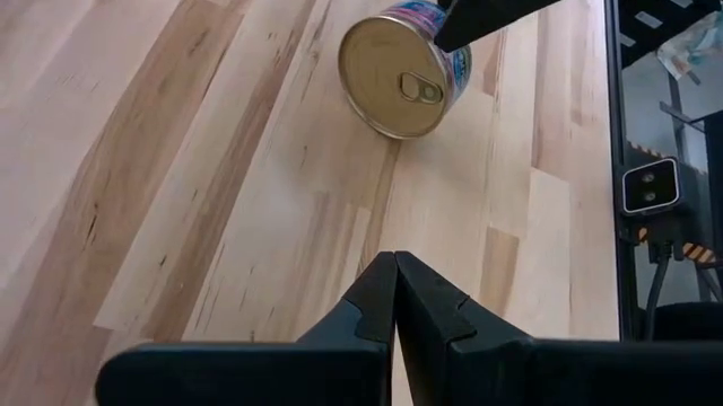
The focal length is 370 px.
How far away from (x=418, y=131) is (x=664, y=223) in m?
0.23

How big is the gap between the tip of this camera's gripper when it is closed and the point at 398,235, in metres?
0.15

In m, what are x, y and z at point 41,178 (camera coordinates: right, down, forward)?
(-0.180, -0.015, 0.202)

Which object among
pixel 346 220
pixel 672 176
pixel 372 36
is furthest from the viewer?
pixel 672 176

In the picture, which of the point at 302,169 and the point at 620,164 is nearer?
the point at 302,169

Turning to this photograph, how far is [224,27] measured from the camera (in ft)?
0.88

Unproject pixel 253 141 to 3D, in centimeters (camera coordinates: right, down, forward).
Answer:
(-7.5, -4.4, 24.8)

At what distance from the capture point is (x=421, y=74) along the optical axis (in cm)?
22.2

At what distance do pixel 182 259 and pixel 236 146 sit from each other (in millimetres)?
81

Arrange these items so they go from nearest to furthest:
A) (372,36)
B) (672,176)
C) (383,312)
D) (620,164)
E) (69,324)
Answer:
(383,312) → (69,324) → (372,36) → (672,176) → (620,164)

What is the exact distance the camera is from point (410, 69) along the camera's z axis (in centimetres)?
22.4

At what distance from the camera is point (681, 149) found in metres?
1.92

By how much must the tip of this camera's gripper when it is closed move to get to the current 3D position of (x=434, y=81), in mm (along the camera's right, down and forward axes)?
(33, -94, 111)

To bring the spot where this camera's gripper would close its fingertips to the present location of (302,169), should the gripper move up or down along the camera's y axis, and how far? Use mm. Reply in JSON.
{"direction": "up", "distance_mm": 44}

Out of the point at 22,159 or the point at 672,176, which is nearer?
the point at 22,159

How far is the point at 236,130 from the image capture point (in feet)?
0.81

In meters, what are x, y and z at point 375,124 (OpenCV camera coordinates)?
(0.009, -0.061, 0.273)

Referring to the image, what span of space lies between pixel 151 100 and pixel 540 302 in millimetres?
312

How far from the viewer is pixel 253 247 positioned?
227mm

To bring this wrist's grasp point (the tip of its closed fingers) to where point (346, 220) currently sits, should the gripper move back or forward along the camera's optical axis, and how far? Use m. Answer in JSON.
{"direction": "forward", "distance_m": 0.143}

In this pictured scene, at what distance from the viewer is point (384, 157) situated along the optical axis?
0.909ft

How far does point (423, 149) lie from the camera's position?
29.1cm

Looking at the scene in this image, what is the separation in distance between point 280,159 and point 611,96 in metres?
0.36

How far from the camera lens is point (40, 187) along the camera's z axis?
20.0 centimetres

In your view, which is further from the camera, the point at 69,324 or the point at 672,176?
the point at 672,176

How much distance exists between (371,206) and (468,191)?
0.09m

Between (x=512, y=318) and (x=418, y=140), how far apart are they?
15.3 centimetres
